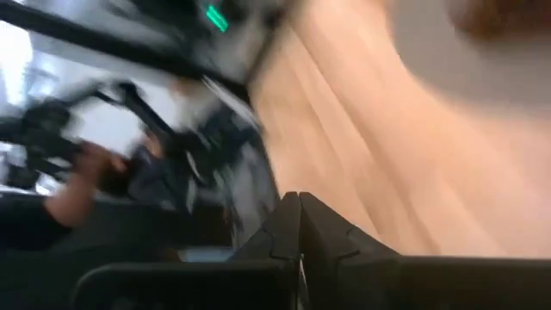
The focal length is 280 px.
For this image, is point (262,143) less than 42in away from the camera? yes
Check which of point (508,234) and point (351,49) is farther from the camera. That's point (351,49).
Of point (343,122) and point (166,61), which has the smaller depth? Point (343,122).
How far away from the viewer does point (304,135) sit? Somewhere near 19.8in.
